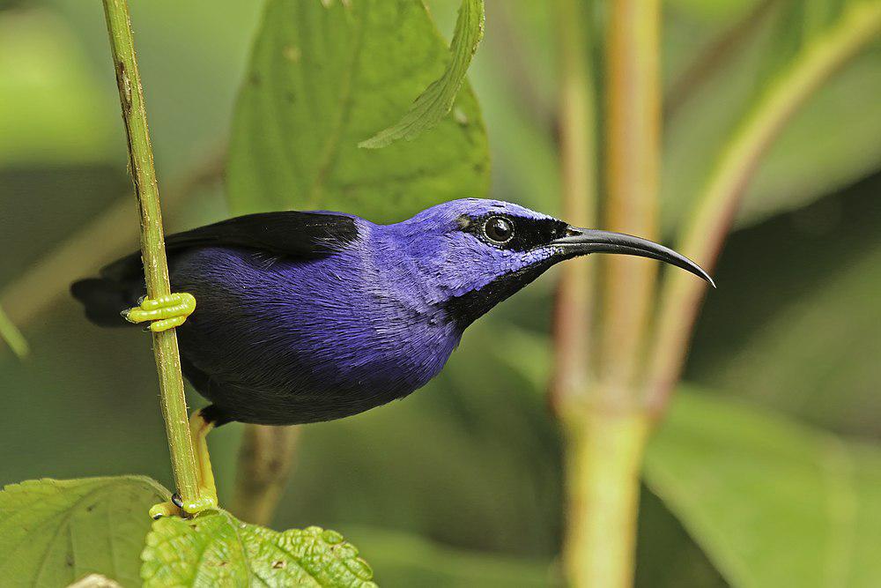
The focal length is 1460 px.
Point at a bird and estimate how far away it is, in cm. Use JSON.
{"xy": [336, 300], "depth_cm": 18.9}
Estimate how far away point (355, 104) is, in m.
0.20
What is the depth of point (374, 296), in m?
0.19
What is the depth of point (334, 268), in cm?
19.1
